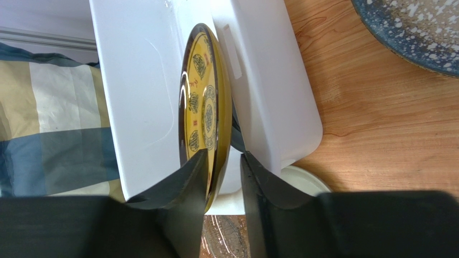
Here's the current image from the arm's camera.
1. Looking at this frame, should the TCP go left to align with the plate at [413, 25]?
Nope.
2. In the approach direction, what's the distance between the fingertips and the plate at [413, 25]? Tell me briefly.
The along-axis distance from the fingertips to the plate at [413, 25] works out to 10.1 cm.
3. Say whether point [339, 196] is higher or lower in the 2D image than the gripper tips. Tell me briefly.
In the 2D image, point [339, 196] appears lower than the gripper tips.
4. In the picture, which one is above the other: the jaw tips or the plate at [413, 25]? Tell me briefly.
The plate at [413, 25] appears above the jaw tips in the picture.
